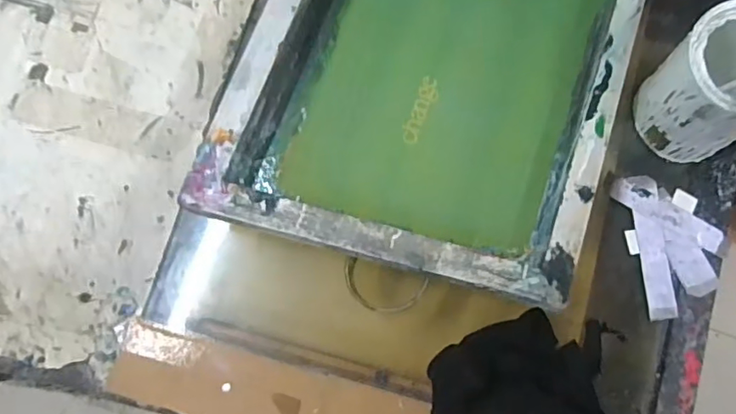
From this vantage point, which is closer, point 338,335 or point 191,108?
point 338,335

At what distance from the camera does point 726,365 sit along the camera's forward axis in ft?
4.158

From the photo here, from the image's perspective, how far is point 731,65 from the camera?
53.1 cm

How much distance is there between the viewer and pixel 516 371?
1.751ft

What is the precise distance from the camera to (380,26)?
61.5 cm

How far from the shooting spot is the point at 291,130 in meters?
0.583

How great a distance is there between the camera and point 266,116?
585mm

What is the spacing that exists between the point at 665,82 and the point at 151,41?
540 millimetres

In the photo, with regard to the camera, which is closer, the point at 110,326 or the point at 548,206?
the point at 548,206

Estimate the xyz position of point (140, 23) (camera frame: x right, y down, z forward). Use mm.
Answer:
(-236, -195, 667)

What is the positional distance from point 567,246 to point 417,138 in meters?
0.188

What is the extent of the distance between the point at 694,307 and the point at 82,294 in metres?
0.633

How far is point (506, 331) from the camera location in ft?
1.776

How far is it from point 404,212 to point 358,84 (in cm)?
14.4

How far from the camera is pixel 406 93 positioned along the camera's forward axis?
1.934 feet

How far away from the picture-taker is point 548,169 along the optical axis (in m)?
0.558

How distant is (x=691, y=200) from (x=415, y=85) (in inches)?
12.82

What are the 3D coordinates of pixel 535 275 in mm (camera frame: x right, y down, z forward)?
(156, 63, 490)

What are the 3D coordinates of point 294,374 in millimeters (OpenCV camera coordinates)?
(-70, 171, 575)

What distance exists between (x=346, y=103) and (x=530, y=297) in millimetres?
272

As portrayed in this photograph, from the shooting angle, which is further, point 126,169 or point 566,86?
point 126,169
